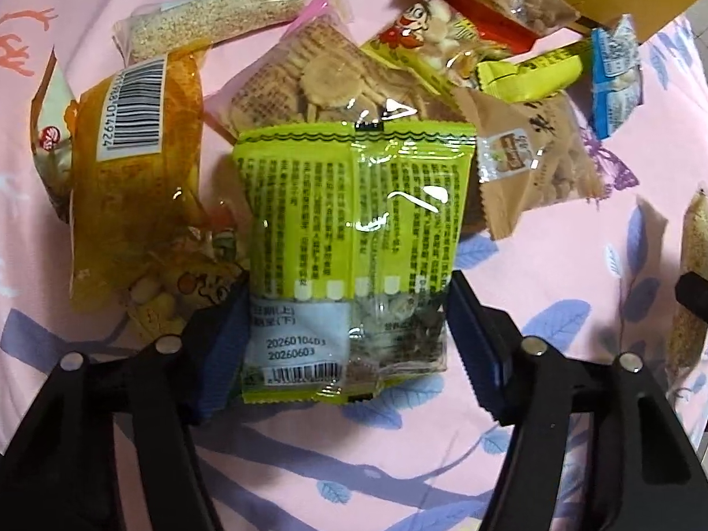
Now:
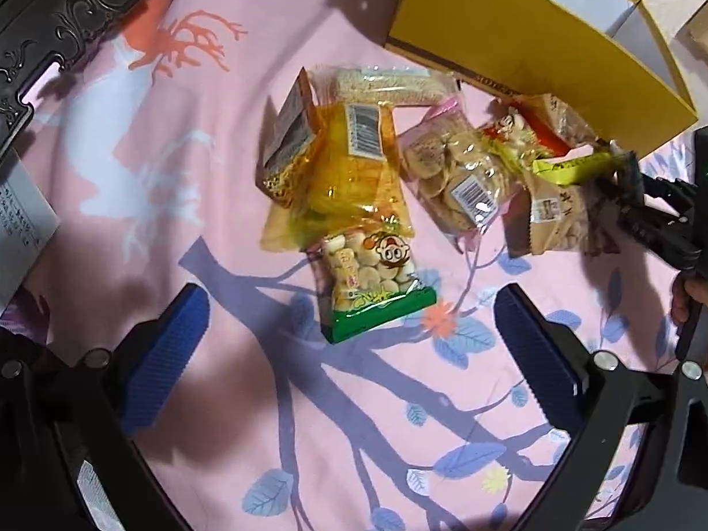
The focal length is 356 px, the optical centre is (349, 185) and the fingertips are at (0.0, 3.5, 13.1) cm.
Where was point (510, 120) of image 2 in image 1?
[420, 11]
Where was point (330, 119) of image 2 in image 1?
[82, 107]
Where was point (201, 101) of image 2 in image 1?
out of view
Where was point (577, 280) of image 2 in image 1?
[580, 245]
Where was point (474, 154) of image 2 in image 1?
[347, 85]
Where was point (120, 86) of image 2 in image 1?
out of view
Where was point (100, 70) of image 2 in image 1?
out of view
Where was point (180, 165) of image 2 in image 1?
out of view
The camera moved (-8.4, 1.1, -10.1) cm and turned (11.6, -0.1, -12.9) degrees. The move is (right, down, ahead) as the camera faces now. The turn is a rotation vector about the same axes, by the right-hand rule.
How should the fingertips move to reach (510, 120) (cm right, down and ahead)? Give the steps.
Same point in image 1: (420, 11)
Lens distortion: too large to triangulate
Depth by eye ≈ 27.3 cm
Right of the camera ≈ 13.5 cm
Down from the camera ≈ -5.4 cm
Offset = (right, down, depth) - fingertips = (13.5, -5.4, 27.3) - (0.0, 3.5, 13.1) = (13.5, -8.9, 14.2) cm
Would the fingertips close on that exact spot? no
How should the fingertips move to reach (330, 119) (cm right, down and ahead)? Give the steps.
Same point in image 1: (82, 107)
Lens distortion: too large to triangulate
Depth by eye ≈ 21.9 cm
Right of the camera = (x - centre x) * depth / focal length = (330 - 349) * 21.9 / 356 = -1.2 cm
Down from the camera = (y - centre y) * depth / focal length = (119 - 185) * 21.9 / 356 = -4.1 cm
Offset = (right, down, depth) - fingertips = (-1.2, -4.1, 21.9) - (0.0, 3.5, 13.1) = (-1.2, -7.6, 8.8) cm
Would the fingertips close on that exact spot? no
